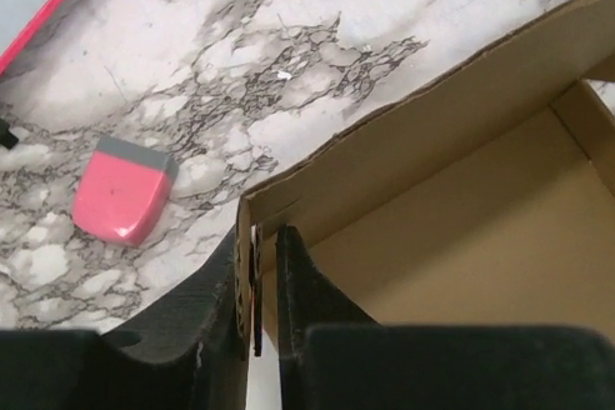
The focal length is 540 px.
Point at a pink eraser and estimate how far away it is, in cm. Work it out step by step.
Pixel: (130, 173)
Edge pixels: (105, 240), (139, 146)
Size in pixels = √((139 - 105)² + (240 - 146)²) = 100 px
True size ≈ 5.2 cm
Distance from the camera = focal length · true size / size in pixels = 540 · 5.2 / 100 = 28.1 cm
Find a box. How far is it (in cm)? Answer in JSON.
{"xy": [484, 210], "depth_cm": 28.7}
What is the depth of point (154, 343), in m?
0.07
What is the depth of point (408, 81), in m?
0.33
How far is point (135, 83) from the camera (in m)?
0.33
